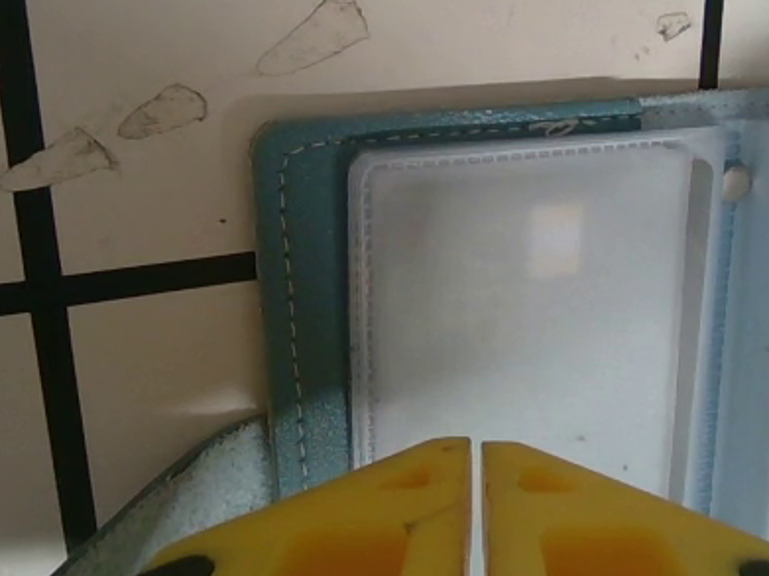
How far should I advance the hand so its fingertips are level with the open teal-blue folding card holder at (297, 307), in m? Close to 0.016 metres.
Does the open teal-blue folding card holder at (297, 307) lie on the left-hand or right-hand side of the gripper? Left.
